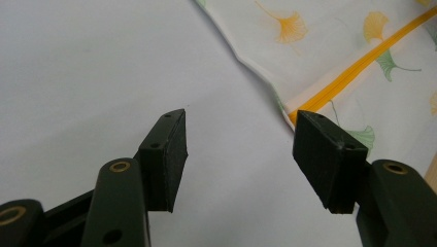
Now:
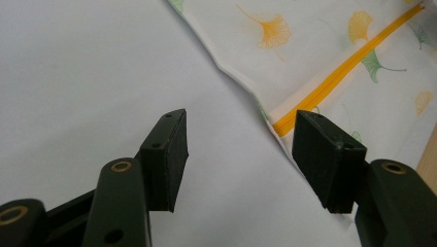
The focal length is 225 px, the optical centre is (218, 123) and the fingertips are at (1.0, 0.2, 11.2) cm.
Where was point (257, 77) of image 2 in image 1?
[274, 69]
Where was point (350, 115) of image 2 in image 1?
[364, 111]
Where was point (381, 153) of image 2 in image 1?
[394, 151]
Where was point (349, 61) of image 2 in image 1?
[364, 59]
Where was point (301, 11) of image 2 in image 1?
[317, 10]
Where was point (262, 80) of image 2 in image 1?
[279, 72]
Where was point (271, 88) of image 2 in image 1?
[287, 80]
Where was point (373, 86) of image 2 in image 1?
[387, 85]
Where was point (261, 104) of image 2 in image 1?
[278, 94]
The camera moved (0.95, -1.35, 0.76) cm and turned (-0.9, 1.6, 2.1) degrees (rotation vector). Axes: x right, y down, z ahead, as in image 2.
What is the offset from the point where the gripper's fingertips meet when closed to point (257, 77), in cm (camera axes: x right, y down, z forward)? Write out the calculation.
Match in image 1: (274, 69)
Lens distortion: small, but there's too little parallax to triangulate reliably
Depth ≈ 19.6 cm
Right of the camera = (x − centre x) × depth ÷ focal length = (257 − 218) × 19.6 ÷ 225 = 3.4 cm
Down from the camera = (y − centre y) × depth ÷ focal length = (77 − 123) × 19.6 ÷ 225 = -4.0 cm
Offset = (right, down, depth) − fingertips = (3.4, -4.0, 19.6) − (1.0, 0.2, 11.2) = (2.4, -4.2, 8.4) cm
Would closing now pinch that exact spot? no
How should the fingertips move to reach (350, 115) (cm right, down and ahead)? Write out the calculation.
Match in image 1: (364, 111)
Lens distortion: small, but there's too little parallax to triangulate reliably
Depth ≈ 21.7 cm
Right of the camera ≈ 12.9 cm
Down from the camera ≈ -0.8 cm
Offset = (right, down, depth) − fingertips = (12.9, -0.8, 21.7) − (1.0, 0.2, 11.2) = (11.9, -1.0, 10.5) cm
Would closing now pinch that exact spot? no
